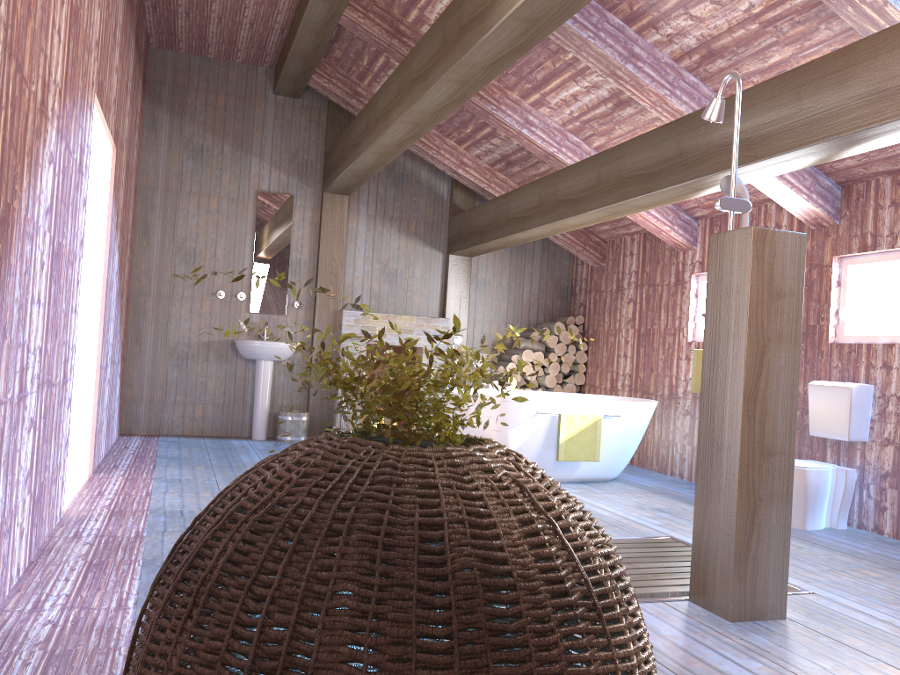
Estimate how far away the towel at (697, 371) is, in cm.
626.5
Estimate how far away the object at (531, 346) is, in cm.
821.3
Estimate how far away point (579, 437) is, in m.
5.73
